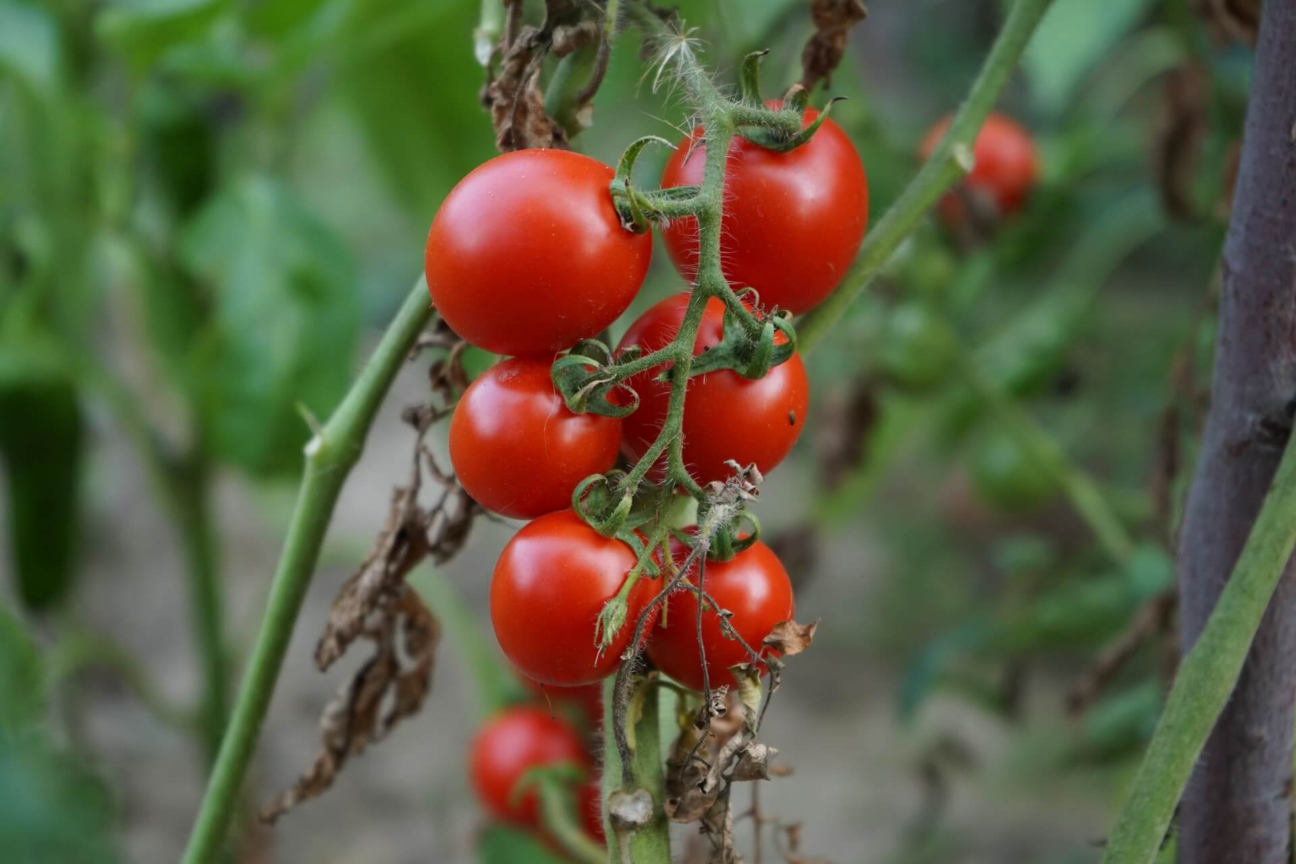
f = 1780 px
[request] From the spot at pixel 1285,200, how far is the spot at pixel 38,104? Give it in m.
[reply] 0.334 meters
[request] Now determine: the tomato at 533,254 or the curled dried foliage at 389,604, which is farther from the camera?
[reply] the curled dried foliage
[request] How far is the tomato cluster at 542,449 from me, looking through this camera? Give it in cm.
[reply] 25.8 centimeters
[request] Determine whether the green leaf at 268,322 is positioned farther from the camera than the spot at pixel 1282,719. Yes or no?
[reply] yes
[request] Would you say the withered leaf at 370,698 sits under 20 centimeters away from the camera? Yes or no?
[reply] no
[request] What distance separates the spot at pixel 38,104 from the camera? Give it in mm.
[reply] 478 millimeters
